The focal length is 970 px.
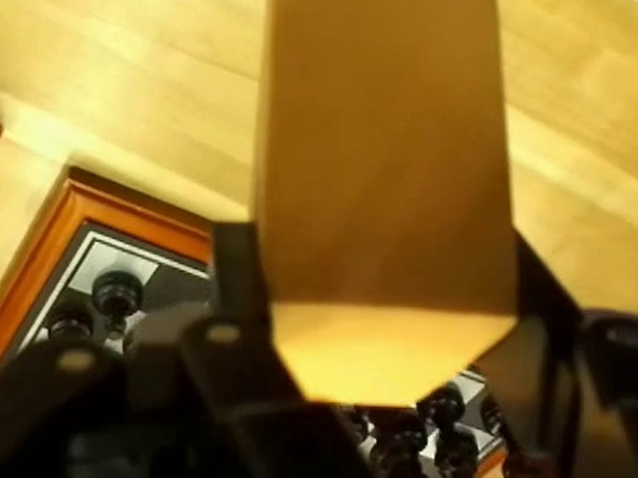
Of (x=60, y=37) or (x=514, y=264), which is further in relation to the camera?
(x=60, y=37)

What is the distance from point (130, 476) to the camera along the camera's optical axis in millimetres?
116

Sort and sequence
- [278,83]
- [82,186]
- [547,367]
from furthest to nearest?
[82,186], [278,83], [547,367]

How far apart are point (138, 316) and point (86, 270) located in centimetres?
4.7

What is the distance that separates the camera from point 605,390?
0.121 m

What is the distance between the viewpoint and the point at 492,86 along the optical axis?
6.52 inches

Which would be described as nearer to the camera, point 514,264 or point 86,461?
point 86,461

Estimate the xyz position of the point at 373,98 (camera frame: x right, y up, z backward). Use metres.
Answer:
(0.009, 0.023, -0.162)

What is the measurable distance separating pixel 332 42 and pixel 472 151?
0.029m

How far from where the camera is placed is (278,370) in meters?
0.119

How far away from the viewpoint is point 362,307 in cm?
15.0

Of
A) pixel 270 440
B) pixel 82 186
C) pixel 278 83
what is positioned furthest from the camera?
pixel 82 186

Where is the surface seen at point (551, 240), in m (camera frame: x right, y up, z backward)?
(0.138, 0.000, -0.607)

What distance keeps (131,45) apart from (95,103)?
41 millimetres

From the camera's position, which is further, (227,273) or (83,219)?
(83,219)

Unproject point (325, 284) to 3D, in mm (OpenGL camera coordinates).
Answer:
(1, -7, -150)

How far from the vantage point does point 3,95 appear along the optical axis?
19.37 inches

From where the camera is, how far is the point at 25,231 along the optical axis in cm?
55.5

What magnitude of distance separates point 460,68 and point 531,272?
37 millimetres

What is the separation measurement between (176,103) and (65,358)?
1.333 ft

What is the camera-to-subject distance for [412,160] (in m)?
0.159

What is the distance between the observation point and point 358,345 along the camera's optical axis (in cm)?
16.2
